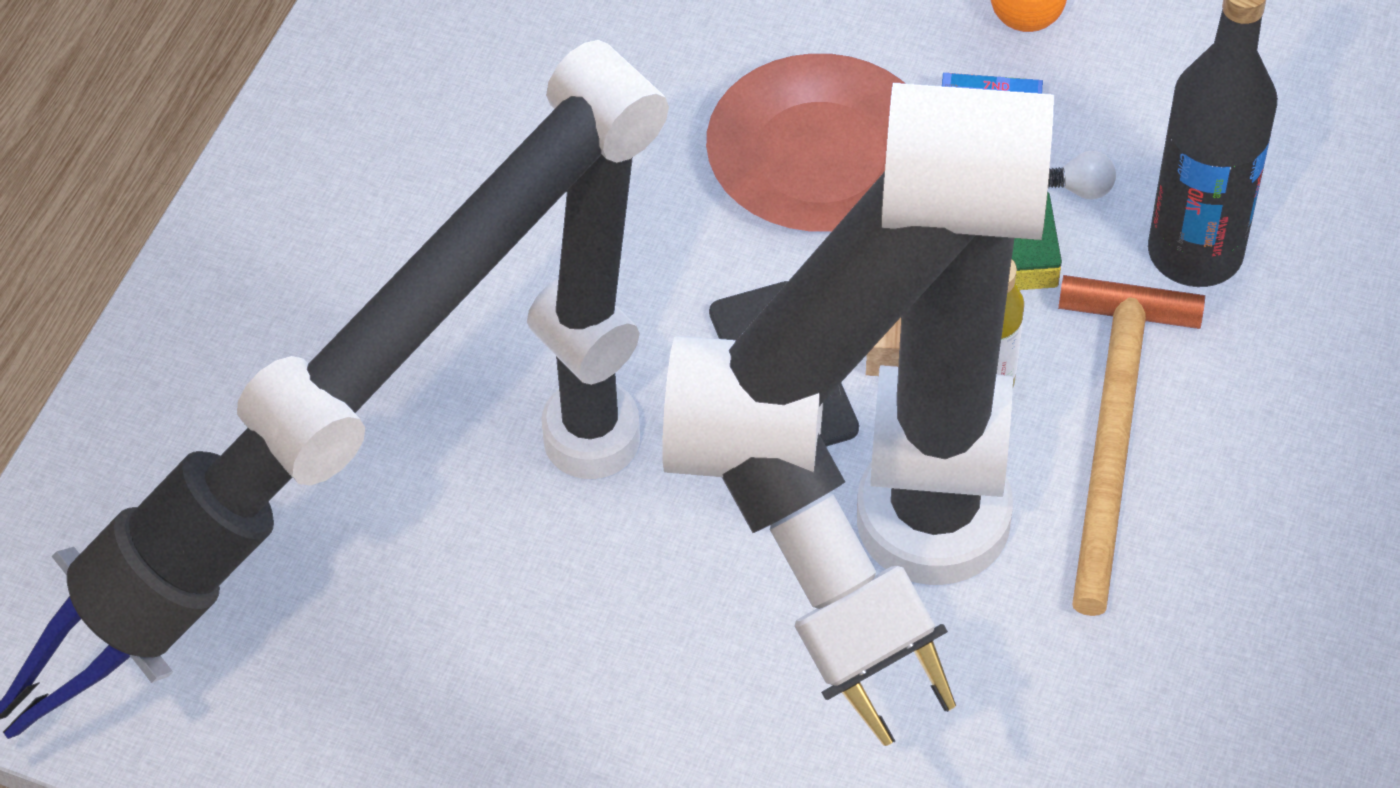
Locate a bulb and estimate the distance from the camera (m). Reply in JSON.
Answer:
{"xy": [1085, 175], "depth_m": 2.435}

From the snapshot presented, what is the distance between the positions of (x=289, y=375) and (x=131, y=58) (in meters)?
1.643

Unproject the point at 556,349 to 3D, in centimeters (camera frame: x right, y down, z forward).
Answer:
(-10.2, -3.2, 220.4)

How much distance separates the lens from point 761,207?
2444mm

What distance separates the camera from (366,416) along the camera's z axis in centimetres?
235.6

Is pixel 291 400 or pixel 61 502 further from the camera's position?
pixel 61 502

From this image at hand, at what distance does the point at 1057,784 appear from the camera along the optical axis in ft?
7.123

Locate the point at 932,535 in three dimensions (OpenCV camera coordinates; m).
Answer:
(0.169, 0.103, 2.247)

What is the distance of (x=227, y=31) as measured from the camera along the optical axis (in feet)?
11.486

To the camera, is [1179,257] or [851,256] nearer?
[851,256]

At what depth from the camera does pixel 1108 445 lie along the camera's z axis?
2.300 metres

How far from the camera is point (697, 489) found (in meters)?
2.314

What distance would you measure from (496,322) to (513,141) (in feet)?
0.592

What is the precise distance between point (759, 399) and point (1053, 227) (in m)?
0.582

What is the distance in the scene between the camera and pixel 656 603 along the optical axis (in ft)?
7.411

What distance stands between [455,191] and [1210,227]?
0.598 m

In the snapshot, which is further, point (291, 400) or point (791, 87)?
point (791, 87)

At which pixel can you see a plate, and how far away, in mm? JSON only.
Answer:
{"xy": [802, 138], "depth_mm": 2497}

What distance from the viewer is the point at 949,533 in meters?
2.248
